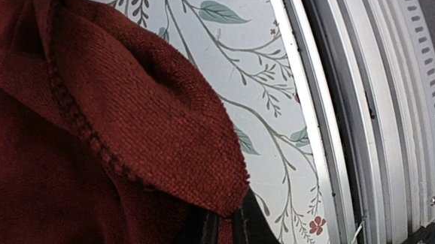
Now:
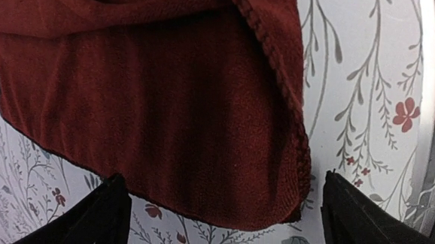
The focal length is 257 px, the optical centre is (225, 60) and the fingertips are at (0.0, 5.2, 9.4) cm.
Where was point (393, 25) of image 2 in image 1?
[299, 182]
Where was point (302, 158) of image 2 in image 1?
out of view
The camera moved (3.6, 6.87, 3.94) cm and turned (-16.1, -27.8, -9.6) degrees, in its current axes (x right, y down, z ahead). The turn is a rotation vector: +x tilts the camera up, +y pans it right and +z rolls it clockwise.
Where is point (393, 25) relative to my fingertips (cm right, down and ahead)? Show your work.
Match in image 1: (299, 182)
Lens distortion: too large to triangulate
Depth: about 9.3 cm
Right of the camera: about 7.3 cm
Down from the camera: about -1.5 cm
From the fingertips = (right, down, depth) - fingertips = (7.3, -1.5, 9.3) - (0.0, 5.2, 9.4) = (7.3, -6.7, -0.1) cm
Between the fingers? no
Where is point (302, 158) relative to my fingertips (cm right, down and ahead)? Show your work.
Match in image 1: out of view, so can't triangulate
Depth: about 10.0 cm
Right of the camera: about 3.3 cm
Down from the camera: about 4.1 cm
From the fingertips = (right, down, depth) - fingertips = (3.3, 4.1, 10.0) - (0.0, 5.2, 9.4) = (3.3, -1.1, 0.6) cm
Between the fingers? maybe
